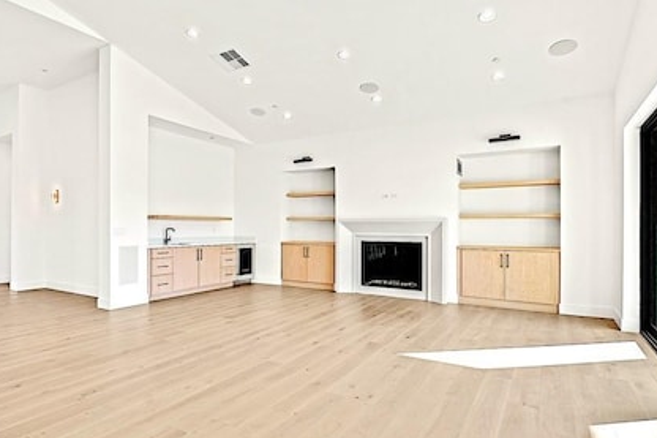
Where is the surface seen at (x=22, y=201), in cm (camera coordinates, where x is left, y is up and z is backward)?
(566, 32, -716)

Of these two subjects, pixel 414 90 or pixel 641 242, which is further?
pixel 414 90

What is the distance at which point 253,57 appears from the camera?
18.9 ft

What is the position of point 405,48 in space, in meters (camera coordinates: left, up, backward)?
(-0.89, 2.08, -5.41)

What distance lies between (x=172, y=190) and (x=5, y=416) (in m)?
5.75

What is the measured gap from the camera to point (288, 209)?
28.3ft

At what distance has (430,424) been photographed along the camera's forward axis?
2587mm

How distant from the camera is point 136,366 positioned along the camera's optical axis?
130 inches

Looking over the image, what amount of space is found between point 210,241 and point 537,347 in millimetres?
5480

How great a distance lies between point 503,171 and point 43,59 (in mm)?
7310

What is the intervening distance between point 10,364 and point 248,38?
4423 millimetres

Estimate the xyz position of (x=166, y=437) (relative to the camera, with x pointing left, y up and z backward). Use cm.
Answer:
(88, -118, -219)

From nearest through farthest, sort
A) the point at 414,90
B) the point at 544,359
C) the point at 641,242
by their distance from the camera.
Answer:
the point at 544,359, the point at 641,242, the point at 414,90

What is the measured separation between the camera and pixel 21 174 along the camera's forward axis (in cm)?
713

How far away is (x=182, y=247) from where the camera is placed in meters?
6.87

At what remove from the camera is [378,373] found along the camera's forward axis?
3435 millimetres

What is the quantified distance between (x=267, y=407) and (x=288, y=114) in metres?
5.55

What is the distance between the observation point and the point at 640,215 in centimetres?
528

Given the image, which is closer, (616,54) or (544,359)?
(544,359)

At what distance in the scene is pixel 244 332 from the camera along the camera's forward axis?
14.8ft

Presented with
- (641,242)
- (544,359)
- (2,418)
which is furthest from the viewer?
(641,242)

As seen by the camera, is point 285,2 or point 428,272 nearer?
point 285,2

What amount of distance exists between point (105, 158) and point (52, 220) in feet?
8.99
